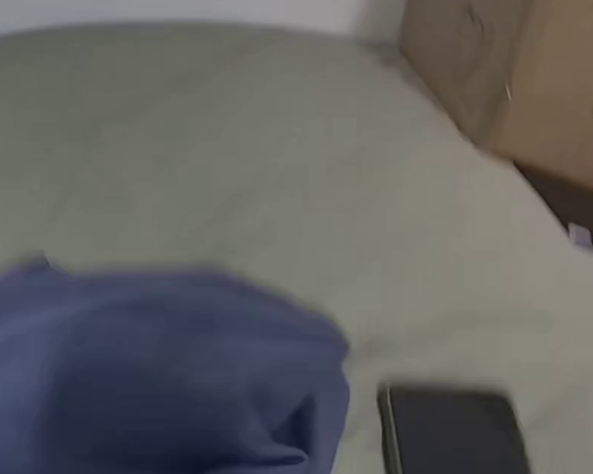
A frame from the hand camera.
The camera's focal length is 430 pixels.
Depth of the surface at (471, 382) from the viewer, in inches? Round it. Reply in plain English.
Measured from the camera, the surface at (471, 382) is 8 in away.

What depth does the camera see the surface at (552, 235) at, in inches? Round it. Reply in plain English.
The range from the camera to the surface at (552, 235) is 14 in.

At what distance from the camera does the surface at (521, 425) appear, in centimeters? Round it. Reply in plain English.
From where the picture was taken, the surface at (521, 425) is about 19 cm away.

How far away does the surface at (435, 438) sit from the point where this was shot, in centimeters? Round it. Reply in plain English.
From the viewpoint of this photo, the surface at (435, 438) is 17 cm away.

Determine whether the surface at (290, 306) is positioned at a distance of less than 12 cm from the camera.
No

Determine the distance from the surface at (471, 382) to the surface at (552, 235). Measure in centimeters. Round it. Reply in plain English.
The distance from the surface at (471, 382) to the surface at (552, 235) is 23 cm.

